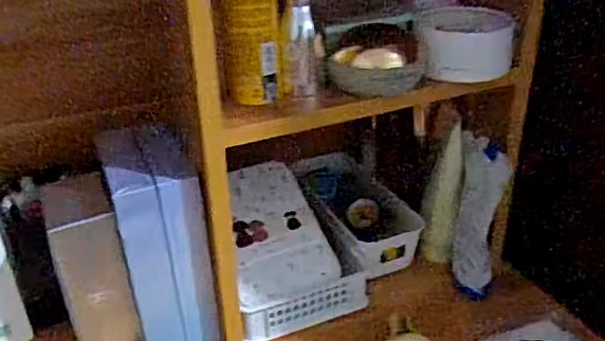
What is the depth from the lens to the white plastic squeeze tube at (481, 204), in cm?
62.0
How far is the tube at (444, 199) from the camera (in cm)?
65.7
